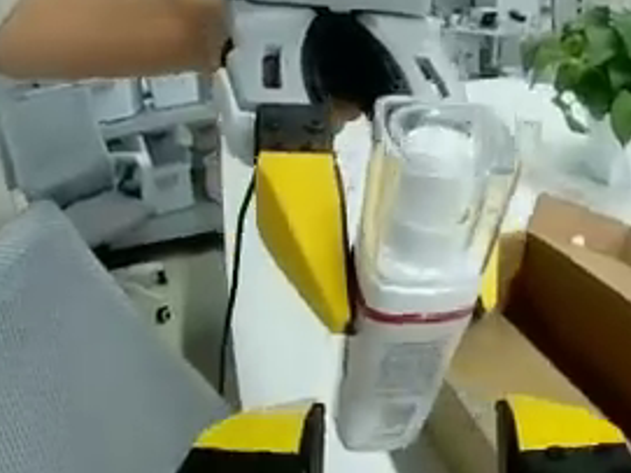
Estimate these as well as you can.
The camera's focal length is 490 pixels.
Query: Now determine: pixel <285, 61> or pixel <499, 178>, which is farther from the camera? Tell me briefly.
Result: It would be pixel <285, 61>.
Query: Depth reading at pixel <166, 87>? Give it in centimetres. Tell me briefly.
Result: It's roughly 230.1 centimetres from the lens.
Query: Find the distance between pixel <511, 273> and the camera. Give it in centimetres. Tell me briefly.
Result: Approximately 43.6 centimetres.
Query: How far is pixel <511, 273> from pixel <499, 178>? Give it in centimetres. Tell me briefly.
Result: They're about 38.3 centimetres apart.
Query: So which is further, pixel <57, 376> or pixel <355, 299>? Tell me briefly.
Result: The farther one is pixel <57, 376>.
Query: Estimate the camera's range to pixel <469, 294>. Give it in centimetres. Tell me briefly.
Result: 10.4 centimetres from the camera.
